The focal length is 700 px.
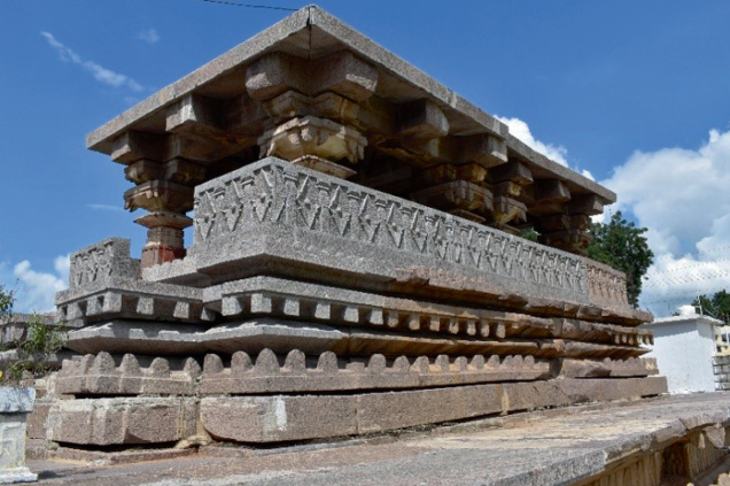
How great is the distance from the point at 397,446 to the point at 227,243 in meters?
1.74

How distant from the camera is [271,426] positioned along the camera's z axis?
405cm

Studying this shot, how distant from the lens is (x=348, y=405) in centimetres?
453

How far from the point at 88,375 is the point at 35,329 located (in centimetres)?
48

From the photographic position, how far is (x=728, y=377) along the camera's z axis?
17066 millimetres

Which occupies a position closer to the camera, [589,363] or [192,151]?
[192,151]

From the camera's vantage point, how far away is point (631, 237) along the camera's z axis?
35.2 m

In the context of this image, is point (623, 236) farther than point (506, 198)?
Yes

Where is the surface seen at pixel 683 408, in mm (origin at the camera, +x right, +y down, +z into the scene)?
(2893, 1501, 6364)

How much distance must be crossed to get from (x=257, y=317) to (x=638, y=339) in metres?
7.43

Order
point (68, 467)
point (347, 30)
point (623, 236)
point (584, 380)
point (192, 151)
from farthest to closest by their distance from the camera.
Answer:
point (623, 236) → point (584, 380) → point (192, 151) → point (347, 30) → point (68, 467)

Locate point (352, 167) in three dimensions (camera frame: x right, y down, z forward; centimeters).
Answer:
(-14, -91, 838)

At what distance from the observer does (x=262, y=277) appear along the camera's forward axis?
4.41 meters

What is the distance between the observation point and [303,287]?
15.1 ft

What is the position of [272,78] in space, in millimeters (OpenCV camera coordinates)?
(-689, -1224, 5211)

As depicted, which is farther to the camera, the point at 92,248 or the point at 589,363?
the point at 589,363

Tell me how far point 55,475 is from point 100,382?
1.11 m

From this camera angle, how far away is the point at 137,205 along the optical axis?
7108 millimetres

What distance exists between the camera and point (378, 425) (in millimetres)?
4716

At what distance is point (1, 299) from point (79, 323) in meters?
1.63

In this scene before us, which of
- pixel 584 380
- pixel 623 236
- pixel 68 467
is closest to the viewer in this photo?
pixel 68 467

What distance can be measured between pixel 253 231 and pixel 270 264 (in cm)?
25

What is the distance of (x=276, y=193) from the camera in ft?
15.1
